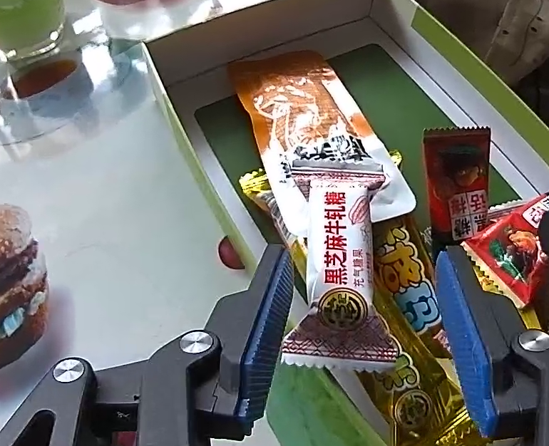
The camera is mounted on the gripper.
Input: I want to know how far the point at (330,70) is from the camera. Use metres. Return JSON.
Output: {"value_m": 0.222}
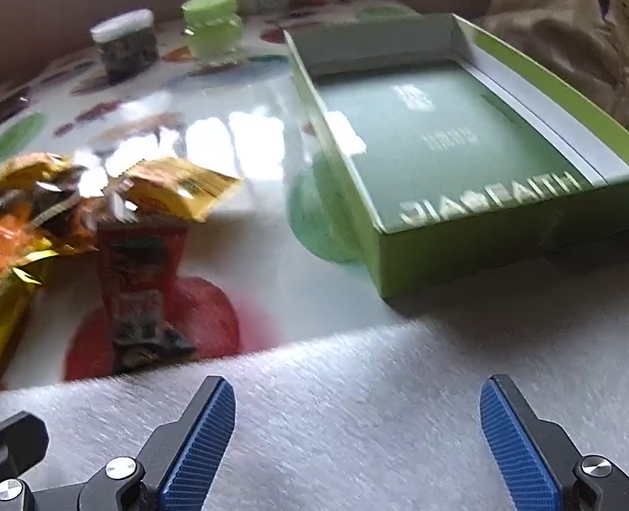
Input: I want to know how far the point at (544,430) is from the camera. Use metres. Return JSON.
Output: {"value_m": 0.078}
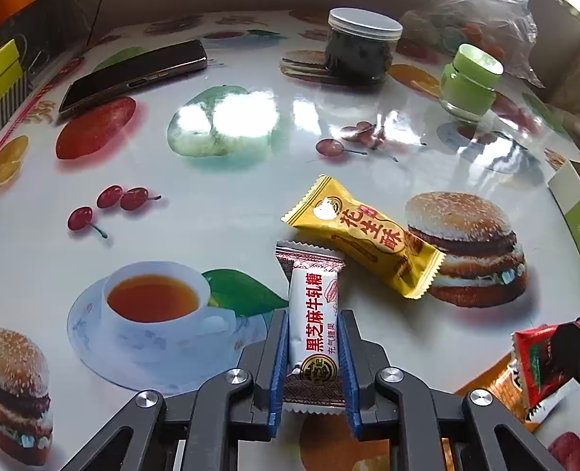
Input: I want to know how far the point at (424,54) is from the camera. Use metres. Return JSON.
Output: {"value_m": 0.315}
